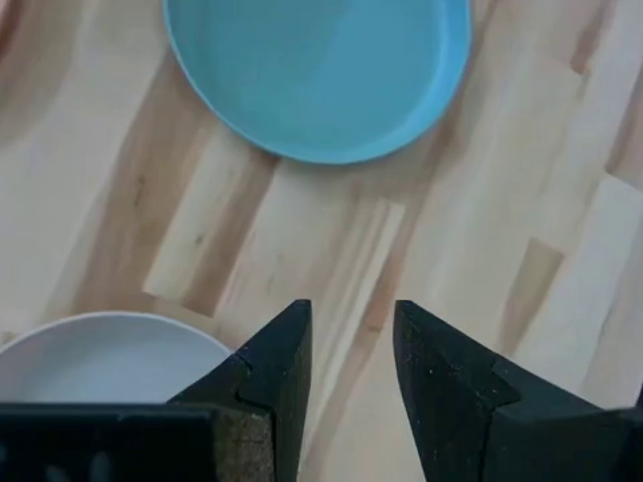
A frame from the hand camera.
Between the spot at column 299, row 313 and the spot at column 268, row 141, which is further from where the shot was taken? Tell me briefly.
Looks like the spot at column 268, row 141.

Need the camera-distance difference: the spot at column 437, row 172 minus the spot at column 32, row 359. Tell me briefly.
Just about 5.9 centimetres.

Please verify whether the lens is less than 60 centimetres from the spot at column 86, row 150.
yes

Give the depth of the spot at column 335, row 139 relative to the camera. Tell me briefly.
27.6 centimetres, roughly.

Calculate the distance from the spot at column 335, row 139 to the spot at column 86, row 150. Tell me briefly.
Somewhere around 14.7 centimetres.

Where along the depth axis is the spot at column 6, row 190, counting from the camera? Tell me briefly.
It's about 23.8 centimetres away.

